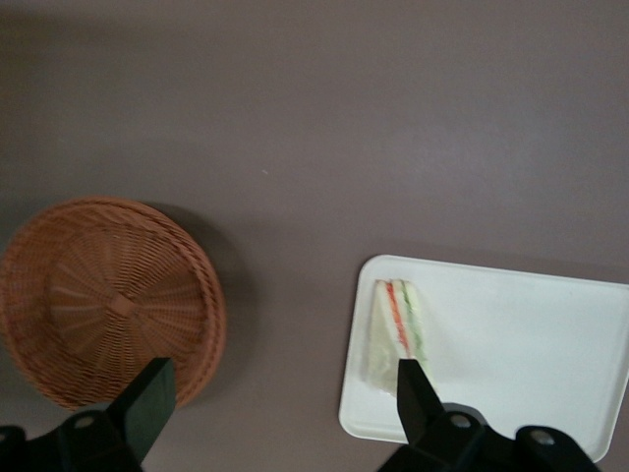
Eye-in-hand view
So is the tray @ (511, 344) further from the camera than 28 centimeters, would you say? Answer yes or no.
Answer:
yes
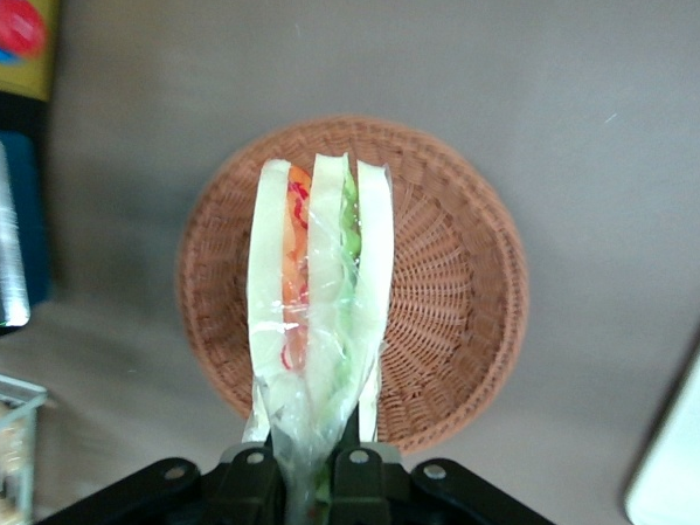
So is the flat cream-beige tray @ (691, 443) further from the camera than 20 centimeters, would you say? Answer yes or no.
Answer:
yes
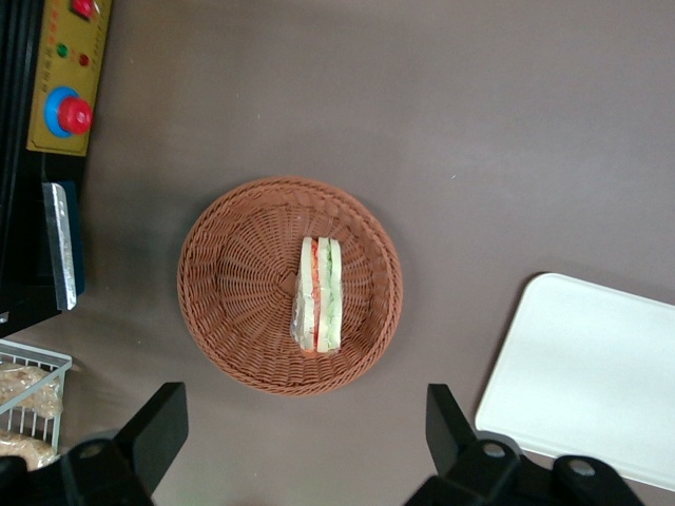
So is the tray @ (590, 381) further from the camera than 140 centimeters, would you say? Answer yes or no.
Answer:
no
